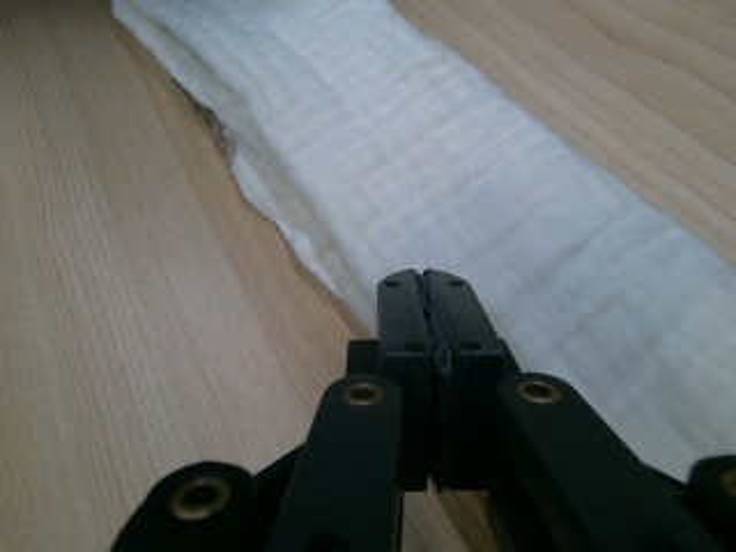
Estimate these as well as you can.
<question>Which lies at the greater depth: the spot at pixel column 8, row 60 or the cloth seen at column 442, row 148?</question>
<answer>the spot at pixel column 8, row 60</answer>
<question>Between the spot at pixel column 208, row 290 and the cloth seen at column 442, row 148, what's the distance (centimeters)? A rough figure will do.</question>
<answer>around 8 centimetres</answer>
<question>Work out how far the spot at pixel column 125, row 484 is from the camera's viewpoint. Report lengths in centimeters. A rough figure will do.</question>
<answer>around 12 centimetres</answer>
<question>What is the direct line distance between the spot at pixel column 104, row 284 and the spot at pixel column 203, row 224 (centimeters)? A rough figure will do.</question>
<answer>around 3 centimetres</answer>
